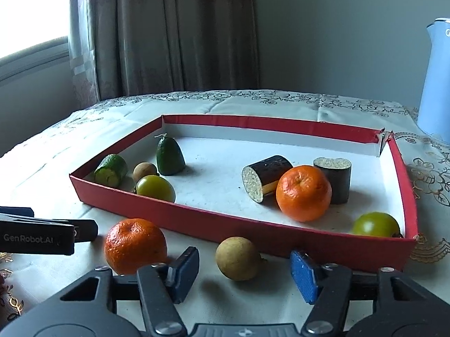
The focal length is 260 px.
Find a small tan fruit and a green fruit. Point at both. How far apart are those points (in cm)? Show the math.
Small tan fruit: pixel (238, 258), depth ≈ 14.5 cm
Green fruit: pixel (376, 225), depth ≈ 15.3 cm
Difference in the image plane ≈ 9.1 cm
Depth difference = 15.3 - 14.5 = 0.8 cm
Straight-line distance = √(difference in the image plane² + depth difference²) = √(9.1² + 0.8²) = 9.1 cm
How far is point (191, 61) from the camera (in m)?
0.952
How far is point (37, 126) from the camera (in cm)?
70.6
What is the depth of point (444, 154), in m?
0.306
